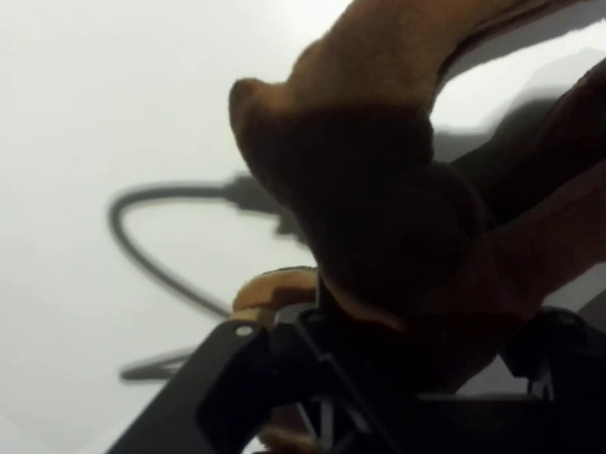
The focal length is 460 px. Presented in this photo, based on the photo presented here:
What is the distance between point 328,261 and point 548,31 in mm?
106

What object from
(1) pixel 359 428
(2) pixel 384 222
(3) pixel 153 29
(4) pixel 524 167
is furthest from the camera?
(3) pixel 153 29

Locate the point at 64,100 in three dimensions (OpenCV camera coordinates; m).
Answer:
(-0.095, -0.051, 0.191)

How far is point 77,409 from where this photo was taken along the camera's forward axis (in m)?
0.242

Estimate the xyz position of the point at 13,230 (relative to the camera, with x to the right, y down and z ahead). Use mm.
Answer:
(-130, 2, 216)

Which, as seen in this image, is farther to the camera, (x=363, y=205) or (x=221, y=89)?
(x=221, y=89)

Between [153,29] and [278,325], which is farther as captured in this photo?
[153,29]

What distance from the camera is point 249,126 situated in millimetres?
125

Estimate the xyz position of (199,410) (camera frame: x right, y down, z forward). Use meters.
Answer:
(-0.020, 0.036, 0.091)

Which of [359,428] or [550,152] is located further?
[550,152]

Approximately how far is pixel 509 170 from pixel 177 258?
0.137 metres

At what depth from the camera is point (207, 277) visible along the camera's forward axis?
0.202 metres

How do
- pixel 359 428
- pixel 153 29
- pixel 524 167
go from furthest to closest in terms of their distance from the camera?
pixel 153 29
pixel 524 167
pixel 359 428

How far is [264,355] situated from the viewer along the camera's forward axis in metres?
0.114

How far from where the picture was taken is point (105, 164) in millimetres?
196

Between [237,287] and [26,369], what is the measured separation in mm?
126

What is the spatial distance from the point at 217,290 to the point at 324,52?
0.401ft

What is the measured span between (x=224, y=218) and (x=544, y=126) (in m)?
0.122

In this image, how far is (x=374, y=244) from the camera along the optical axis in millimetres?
119

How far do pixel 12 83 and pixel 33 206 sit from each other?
0.169 ft

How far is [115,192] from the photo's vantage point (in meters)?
0.199

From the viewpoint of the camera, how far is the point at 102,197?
20.1cm

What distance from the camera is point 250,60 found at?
171 mm
